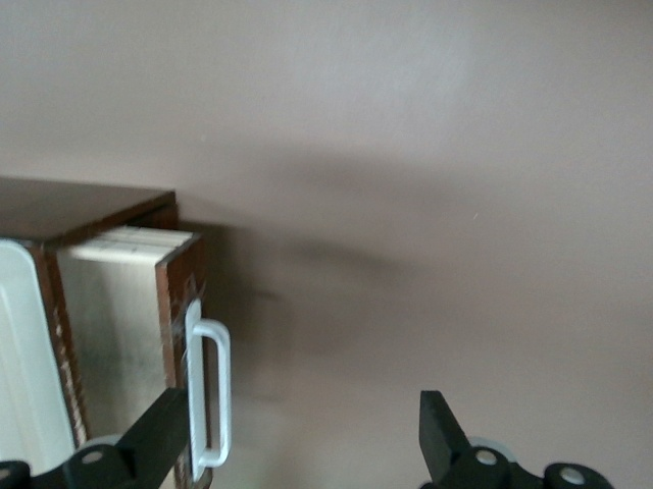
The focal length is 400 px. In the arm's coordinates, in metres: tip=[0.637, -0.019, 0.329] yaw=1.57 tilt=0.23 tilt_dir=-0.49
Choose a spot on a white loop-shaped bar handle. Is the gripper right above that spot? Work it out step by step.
White loop-shaped bar handle: at (200, 328)
Spot straight below the gripper: (348, 193)
Error right in the image ≈ -0.127 m
Error up in the image ≈ -0.091 m
Image right, in the arm's axes = (cos(yaw), sin(yaw)) = (cos(1.57), sin(1.57)) = (0.001, 1.000)
Image up, in the arm's axes = (-sin(yaw), cos(yaw)) = (-1.000, 0.001)
Move = error right × image right + error up × image up = -0.127 × (0.001, 1.000) + (-0.091) × (-1.000, 0.001) = (0.091, -0.127) m
New position = tip + move = (0.637, -0.019) + (0.091, -0.127) = (0.728, -0.146) m
Length of the move = √(0.091² + (-0.127)²) = 0.156 m
Lined up (within 0.02 m)? 0.156 ≥ 0.02, so no
